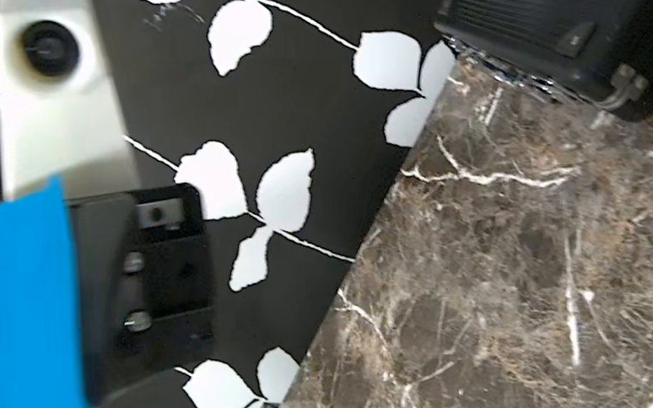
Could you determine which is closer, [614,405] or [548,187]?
[614,405]

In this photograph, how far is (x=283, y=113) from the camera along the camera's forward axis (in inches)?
27.96

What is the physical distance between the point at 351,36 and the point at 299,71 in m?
0.078

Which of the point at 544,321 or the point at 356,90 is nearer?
the point at 544,321

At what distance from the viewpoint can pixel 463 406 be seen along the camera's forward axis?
1.458 ft

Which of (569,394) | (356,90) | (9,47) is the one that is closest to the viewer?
(9,47)

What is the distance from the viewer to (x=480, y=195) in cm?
52.7

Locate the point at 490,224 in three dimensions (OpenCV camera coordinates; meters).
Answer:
(0.140, 0.015, 0.498)

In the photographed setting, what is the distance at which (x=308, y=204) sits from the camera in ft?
2.461

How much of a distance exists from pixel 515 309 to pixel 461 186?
0.158 meters

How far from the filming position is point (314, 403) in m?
0.670

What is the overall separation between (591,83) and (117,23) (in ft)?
1.679

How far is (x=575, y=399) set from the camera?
1.178 ft

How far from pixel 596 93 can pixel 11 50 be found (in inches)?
13.35

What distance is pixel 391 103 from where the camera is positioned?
2.415 ft

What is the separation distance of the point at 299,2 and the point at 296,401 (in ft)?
1.488

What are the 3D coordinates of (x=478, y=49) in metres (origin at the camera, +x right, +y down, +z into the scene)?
(0.142, -0.136, 0.526)

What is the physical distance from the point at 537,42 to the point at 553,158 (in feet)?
0.297

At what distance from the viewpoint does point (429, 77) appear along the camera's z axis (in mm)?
737

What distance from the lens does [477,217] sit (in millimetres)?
519

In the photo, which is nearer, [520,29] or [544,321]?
[544,321]

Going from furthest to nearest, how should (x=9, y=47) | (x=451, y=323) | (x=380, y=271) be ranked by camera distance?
(x=380, y=271) → (x=451, y=323) → (x=9, y=47)

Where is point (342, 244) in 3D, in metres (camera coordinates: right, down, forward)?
(0.020, 0.048, 0.775)
